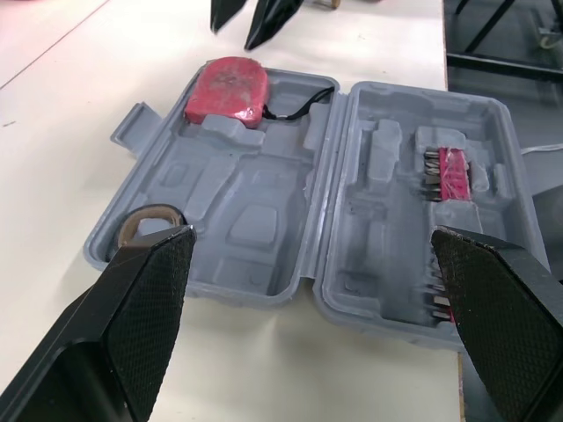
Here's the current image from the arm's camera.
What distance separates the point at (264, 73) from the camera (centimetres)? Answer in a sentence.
The distance between the lens and the point at (264, 73) is 27.8 centimetres.
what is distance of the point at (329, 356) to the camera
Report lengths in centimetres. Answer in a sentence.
The point at (329, 356) lies at roughly 17.6 centimetres from the camera.
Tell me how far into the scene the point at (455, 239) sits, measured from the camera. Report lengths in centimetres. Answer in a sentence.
Measured from the camera, the point at (455, 239) is 8.9 centimetres away.
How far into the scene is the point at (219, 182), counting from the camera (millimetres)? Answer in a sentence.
The estimated depth of the point at (219, 182) from the camera is 230 millimetres.
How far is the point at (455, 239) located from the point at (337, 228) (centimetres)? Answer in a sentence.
The actual distance between the point at (455, 239) and the point at (337, 228) is close to 11.4 centimetres.
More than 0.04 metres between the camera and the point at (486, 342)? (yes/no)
Yes.
